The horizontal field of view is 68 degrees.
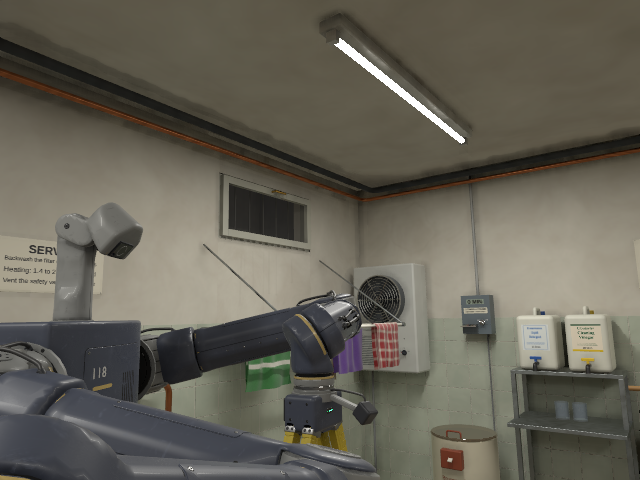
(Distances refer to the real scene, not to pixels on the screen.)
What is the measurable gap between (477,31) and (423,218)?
1.821 meters

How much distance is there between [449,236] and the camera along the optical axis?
325.0 centimetres

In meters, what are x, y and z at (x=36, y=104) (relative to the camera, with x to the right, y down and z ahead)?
(-1.106, -0.529, 1.852)

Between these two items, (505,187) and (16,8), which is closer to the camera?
(16,8)

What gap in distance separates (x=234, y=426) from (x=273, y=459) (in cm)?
216.6

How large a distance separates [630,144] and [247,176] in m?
2.128

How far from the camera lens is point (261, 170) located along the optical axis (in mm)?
2865

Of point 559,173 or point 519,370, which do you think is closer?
point 519,370

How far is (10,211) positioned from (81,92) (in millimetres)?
597

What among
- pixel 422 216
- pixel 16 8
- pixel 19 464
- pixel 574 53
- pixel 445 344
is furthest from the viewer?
pixel 422 216

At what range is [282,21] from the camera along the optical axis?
62.54 inches

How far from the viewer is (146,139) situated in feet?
7.340

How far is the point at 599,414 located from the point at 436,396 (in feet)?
3.105

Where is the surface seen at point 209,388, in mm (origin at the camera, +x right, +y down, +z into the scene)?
(-552, 742, 2371)

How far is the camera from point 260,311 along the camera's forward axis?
2.725 meters

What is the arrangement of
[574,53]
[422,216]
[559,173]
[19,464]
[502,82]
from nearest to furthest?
[19,464] → [574,53] → [502,82] → [559,173] → [422,216]

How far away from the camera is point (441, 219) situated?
329.9 cm

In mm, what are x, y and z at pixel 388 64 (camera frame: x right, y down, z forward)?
(259, -663, 1793)

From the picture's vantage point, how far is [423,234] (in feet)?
11.044

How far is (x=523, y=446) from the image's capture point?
2.821 metres

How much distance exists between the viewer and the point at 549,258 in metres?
2.858

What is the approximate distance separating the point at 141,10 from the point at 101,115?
0.694 meters

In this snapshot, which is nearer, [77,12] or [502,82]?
[77,12]
